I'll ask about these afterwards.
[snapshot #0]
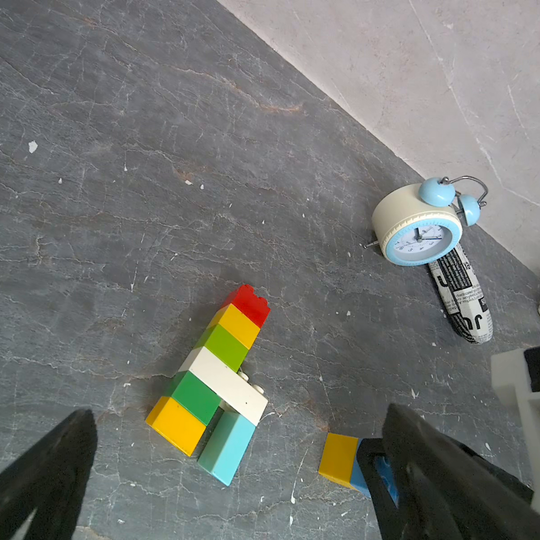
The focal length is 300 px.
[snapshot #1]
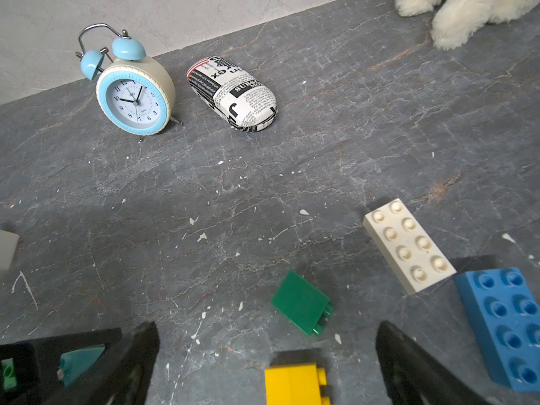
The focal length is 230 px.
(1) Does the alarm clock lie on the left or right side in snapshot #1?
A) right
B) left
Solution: B
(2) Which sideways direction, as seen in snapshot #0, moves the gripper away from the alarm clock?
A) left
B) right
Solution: A
